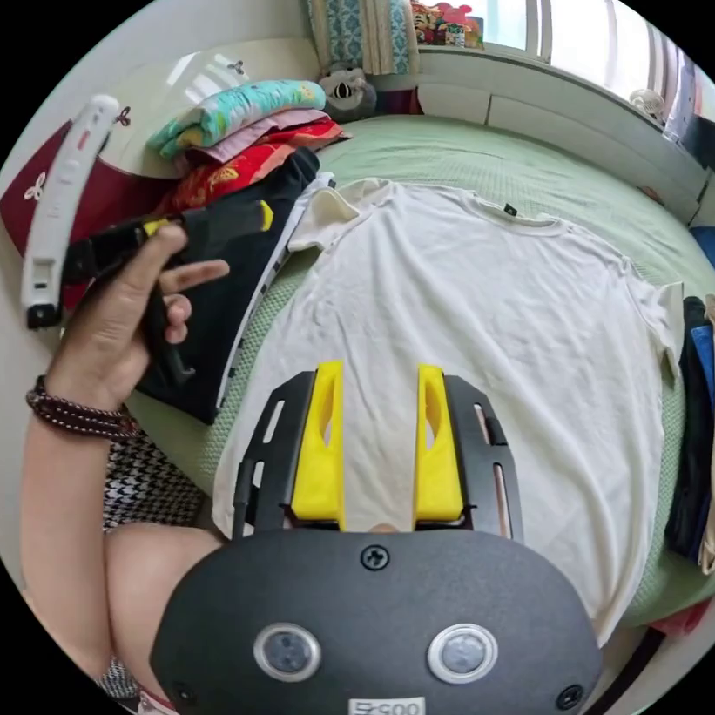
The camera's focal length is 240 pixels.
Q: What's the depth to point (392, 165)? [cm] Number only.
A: 55.1
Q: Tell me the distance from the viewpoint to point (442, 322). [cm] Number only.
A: 27.4
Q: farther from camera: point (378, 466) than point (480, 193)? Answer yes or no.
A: no
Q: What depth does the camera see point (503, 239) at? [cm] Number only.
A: 33.0
